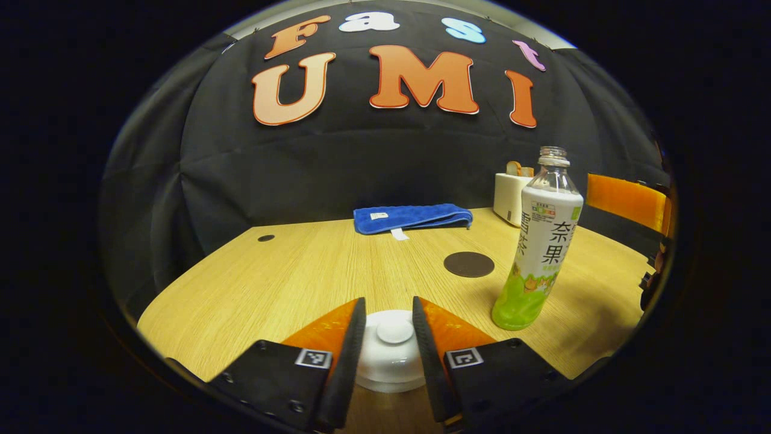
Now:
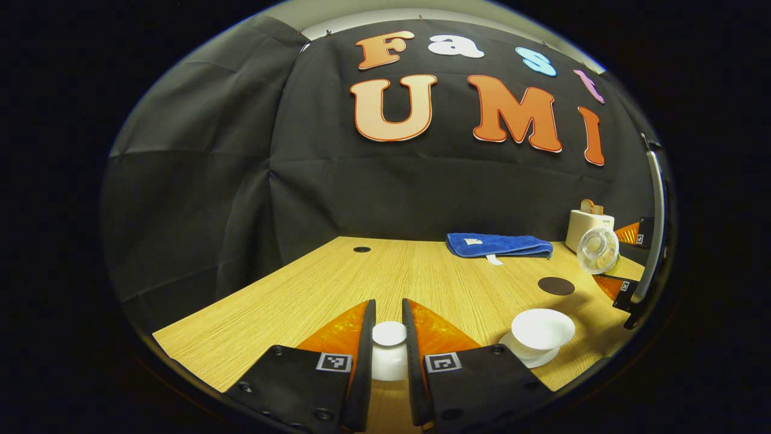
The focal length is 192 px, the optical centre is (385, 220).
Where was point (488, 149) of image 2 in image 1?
[388, 117]
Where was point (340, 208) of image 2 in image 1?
[244, 199]
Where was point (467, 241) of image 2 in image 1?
[372, 216]
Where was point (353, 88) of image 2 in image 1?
[254, 78]
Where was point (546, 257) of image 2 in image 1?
[464, 227]
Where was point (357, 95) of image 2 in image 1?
[257, 84]
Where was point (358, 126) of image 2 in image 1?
[256, 114]
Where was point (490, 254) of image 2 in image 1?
[395, 228]
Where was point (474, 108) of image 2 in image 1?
[373, 78]
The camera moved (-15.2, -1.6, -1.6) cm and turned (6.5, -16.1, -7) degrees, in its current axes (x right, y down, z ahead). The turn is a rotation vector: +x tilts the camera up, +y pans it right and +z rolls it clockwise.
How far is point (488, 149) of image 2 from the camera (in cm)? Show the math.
Match in image 1: (388, 117)
Lens distortion: too large to triangulate
Depth ≈ 53.7 cm
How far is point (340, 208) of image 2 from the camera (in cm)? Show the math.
Match in image 1: (244, 199)
Lens distortion: too large to triangulate
Depth ≈ 68.7 cm
